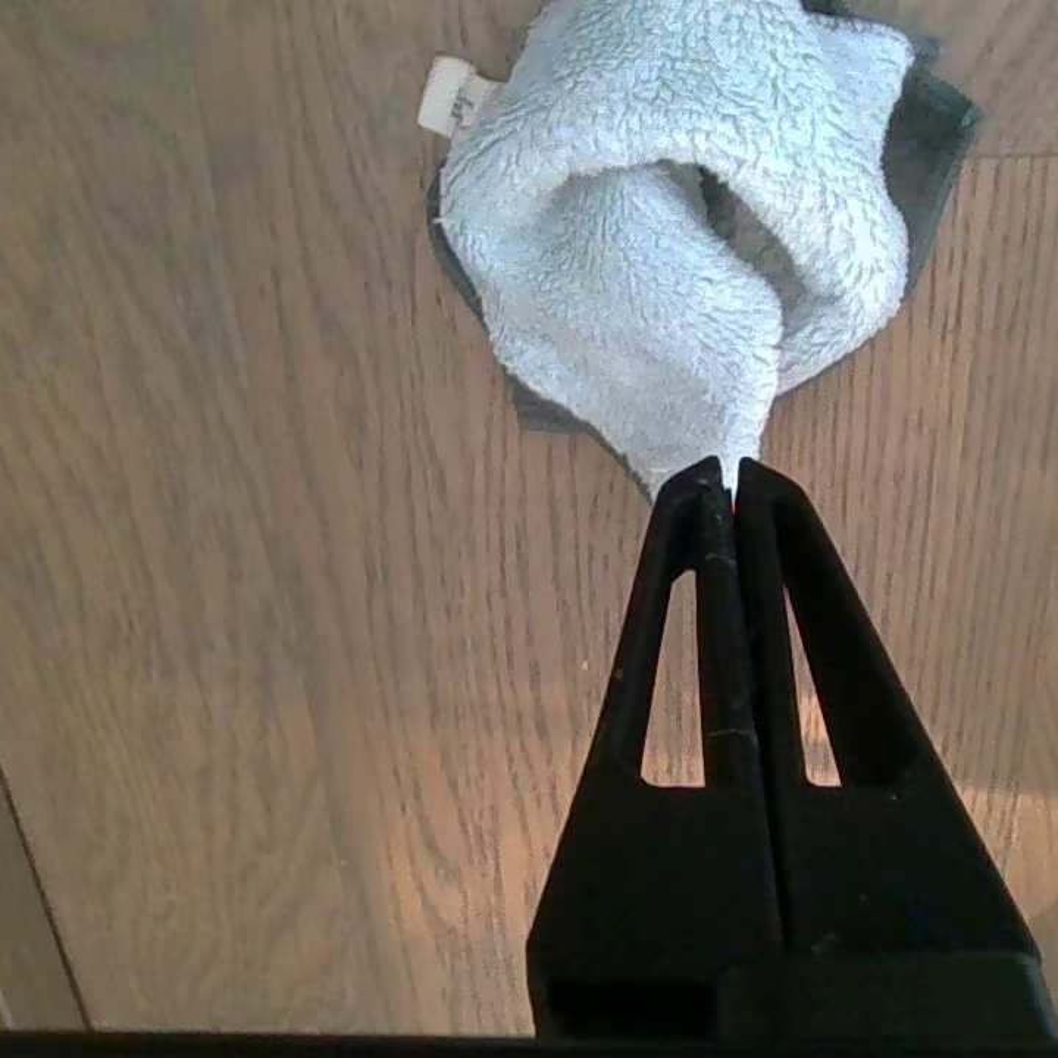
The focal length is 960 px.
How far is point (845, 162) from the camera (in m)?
0.198
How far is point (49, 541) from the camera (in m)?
0.301
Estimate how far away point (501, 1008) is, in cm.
39.2
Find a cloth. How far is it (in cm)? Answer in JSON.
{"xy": [660, 221], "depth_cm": 20.2}
